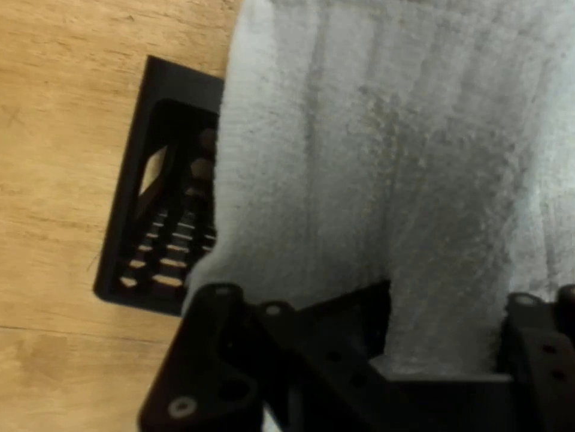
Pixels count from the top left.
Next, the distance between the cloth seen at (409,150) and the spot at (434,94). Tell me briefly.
roughly 1.9 centimeters
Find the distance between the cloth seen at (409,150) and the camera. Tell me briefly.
13.9 centimeters from the camera.
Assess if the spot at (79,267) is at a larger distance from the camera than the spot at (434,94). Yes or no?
yes
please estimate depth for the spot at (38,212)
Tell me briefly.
The depth is 26.6 centimeters.
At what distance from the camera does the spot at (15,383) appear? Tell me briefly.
Roughly 29.2 centimeters.
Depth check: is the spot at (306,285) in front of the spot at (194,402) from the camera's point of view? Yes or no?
no
